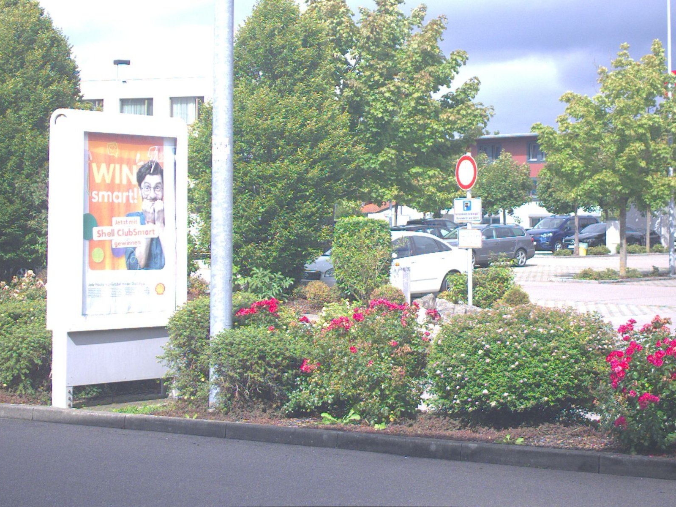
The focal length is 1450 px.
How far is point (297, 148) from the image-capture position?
1042 inches

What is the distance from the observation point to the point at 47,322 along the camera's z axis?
14.2 metres

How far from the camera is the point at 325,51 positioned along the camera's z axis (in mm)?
27152

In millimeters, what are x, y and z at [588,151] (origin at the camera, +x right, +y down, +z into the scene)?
(6804, -2758, 39343)

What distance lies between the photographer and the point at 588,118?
132ft

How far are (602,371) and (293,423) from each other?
263 cm

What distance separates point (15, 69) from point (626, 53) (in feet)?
56.2

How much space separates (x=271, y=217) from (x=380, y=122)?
4420 millimetres

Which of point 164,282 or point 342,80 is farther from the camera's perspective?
point 342,80

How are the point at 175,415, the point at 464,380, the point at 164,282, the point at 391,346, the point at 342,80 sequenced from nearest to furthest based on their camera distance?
the point at 464,380, the point at 391,346, the point at 175,415, the point at 164,282, the point at 342,80

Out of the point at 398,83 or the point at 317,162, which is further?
the point at 398,83

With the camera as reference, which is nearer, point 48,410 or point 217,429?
point 217,429

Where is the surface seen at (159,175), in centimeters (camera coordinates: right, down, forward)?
(-169, -73, 1371)

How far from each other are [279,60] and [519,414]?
17389 mm

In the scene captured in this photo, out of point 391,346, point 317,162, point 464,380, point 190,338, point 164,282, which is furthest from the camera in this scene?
point 317,162

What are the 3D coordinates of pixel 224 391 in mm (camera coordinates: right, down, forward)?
(-939, 1124, 11931)

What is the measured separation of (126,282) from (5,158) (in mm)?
19571

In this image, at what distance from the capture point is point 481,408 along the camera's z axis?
10.4 meters

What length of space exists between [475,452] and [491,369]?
0.71 metres

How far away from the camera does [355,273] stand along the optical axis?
81.8 feet

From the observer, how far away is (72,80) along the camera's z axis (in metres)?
33.6

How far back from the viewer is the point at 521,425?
34.7 feet

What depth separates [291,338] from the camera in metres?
11.8
